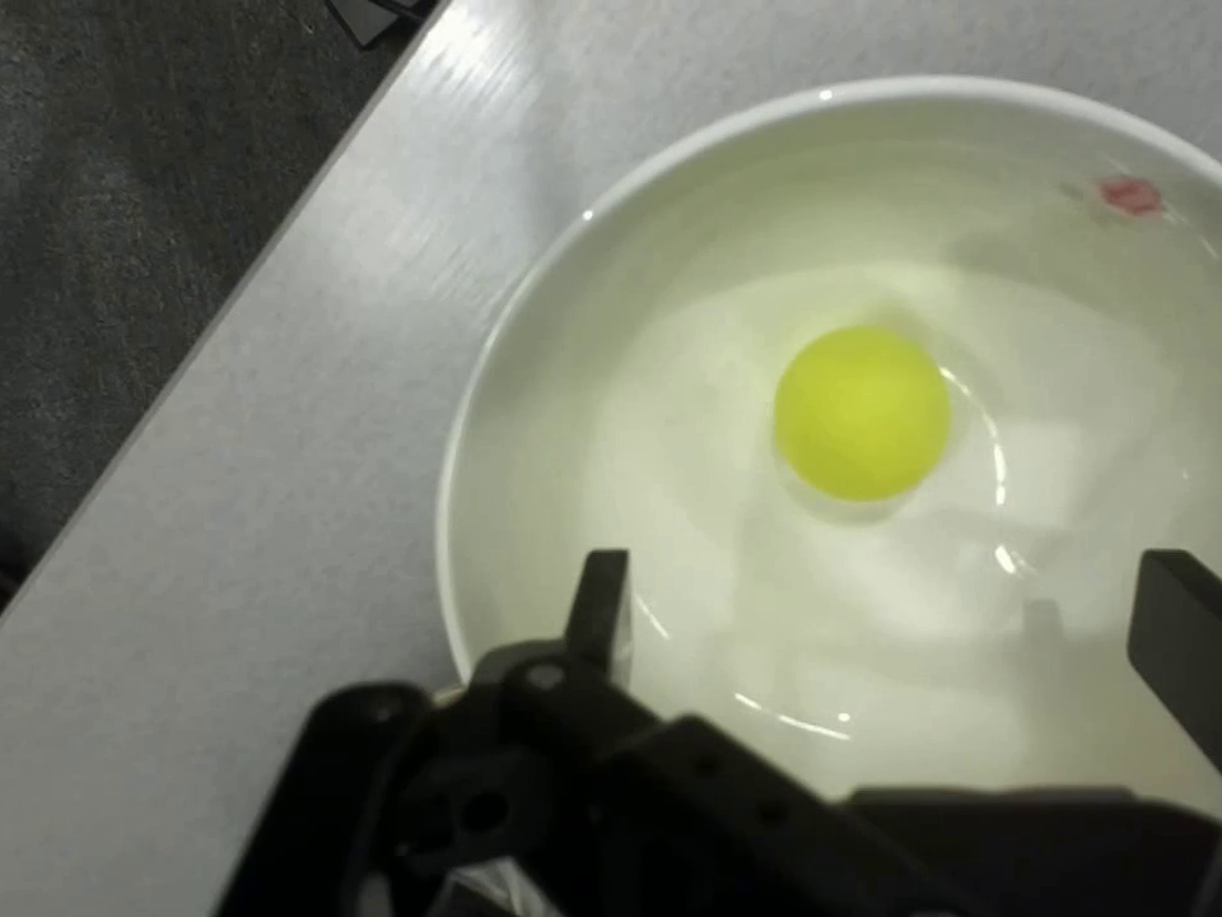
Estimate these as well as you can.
* **the yellow ball at (861, 413) or the white bowl at (923, 97) in front:** the white bowl
* **gripper opening for the yellow ball at (861, 413):** 0.039m
* **est. distance the yellow ball at (861, 413) to the white bowl at (923, 97):** 0.069m
